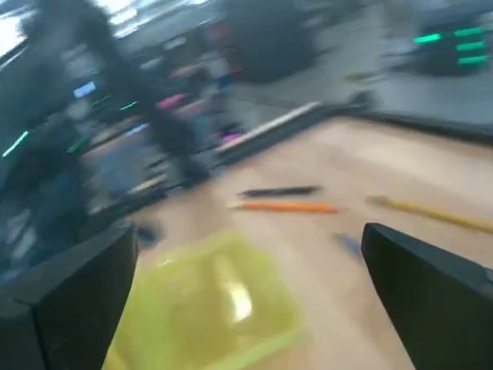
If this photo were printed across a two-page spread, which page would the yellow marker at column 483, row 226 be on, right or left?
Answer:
right
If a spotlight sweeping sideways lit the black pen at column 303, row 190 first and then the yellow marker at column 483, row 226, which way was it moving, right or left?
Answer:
right
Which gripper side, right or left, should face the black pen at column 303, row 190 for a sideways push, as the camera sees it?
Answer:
right
